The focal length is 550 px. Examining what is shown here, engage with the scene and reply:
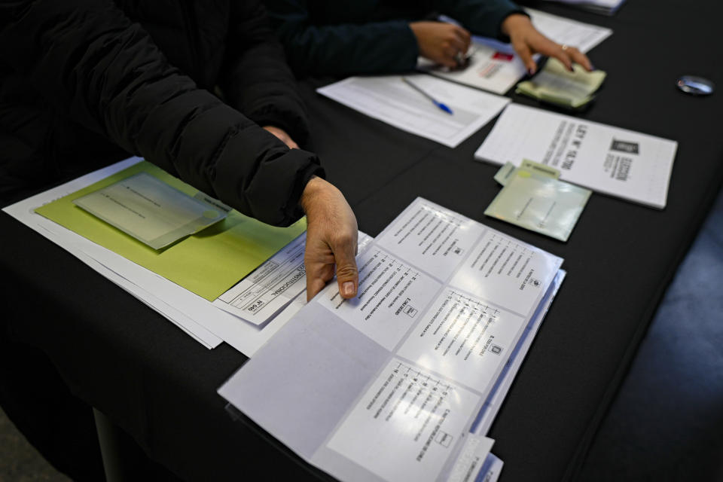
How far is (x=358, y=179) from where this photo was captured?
0.89 meters

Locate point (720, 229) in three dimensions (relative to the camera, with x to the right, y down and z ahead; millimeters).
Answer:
(1345, -44, 2070)

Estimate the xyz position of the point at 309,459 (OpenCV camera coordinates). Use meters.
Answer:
(-0.04, 0.19, 0.48)

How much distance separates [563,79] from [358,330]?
36.3 inches

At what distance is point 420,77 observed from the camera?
1.21 metres

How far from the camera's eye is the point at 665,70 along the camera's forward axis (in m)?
1.31

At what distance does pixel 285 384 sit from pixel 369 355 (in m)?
0.09

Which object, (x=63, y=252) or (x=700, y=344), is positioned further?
(x=700, y=344)

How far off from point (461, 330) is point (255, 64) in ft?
2.11

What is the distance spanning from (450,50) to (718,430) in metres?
1.16

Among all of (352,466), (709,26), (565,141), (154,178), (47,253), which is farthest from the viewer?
(709,26)

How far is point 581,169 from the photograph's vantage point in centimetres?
94

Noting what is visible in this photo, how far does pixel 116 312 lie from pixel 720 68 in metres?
1.45

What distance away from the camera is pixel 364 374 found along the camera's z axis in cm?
55

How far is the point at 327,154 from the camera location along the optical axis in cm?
94

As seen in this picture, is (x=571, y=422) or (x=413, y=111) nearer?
(x=571, y=422)

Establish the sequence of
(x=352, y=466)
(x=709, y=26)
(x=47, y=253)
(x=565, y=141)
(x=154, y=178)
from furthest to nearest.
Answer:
1. (x=709, y=26)
2. (x=565, y=141)
3. (x=154, y=178)
4. (x=47, y=253)
5. (x=352, y=466)

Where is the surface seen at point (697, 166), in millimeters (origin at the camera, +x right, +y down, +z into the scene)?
(604, -135, 993)

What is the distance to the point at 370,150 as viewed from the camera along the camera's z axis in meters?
0.96

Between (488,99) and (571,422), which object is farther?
(488,99)

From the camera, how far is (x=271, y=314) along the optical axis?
2.01 feet

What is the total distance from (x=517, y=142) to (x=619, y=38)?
710mm

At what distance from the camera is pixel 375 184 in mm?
873
